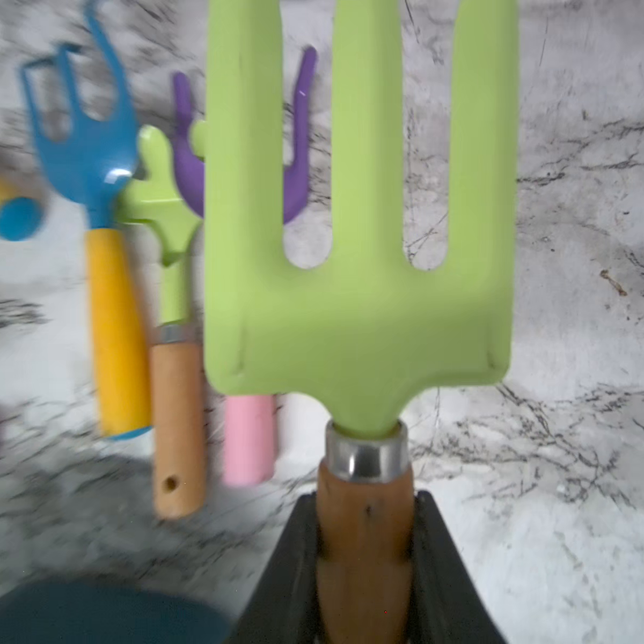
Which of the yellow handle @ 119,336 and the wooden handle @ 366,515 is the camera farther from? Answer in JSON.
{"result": "yellow handle"}
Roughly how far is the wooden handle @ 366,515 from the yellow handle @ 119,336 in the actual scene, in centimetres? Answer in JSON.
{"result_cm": 17.4}
